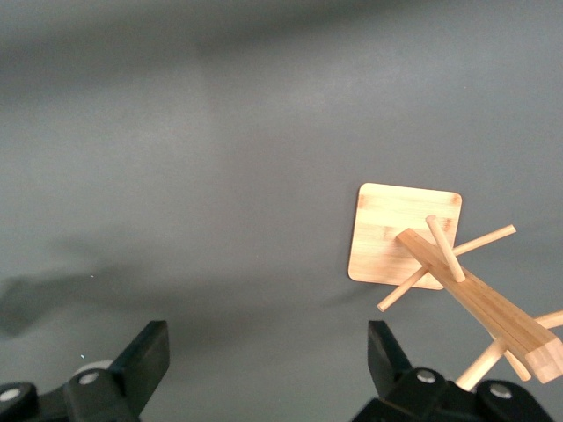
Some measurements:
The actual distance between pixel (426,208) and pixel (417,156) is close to 3.3 in.
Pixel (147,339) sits 5.3 in from the camera.
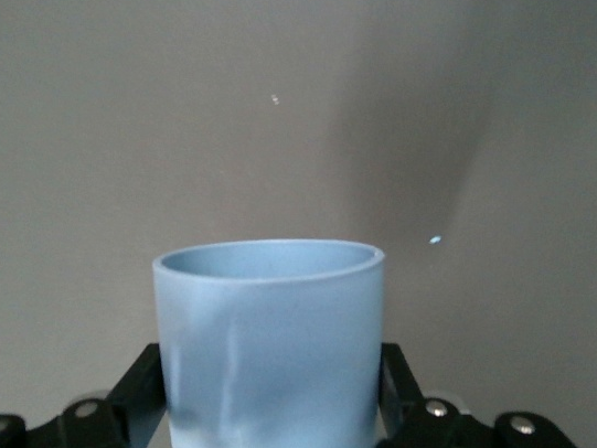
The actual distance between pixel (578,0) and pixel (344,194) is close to 7.8 in.
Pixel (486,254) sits 12.3 in from the camera.
